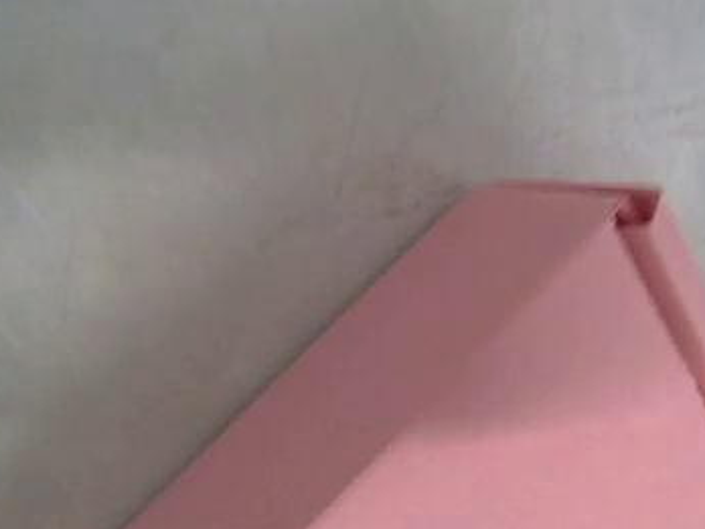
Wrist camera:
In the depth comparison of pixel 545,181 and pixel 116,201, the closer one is pixel 116,201.
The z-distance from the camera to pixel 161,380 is 0.128 m.
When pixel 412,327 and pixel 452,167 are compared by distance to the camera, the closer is pixel 412,327.
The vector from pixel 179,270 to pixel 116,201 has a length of 0.014 m.
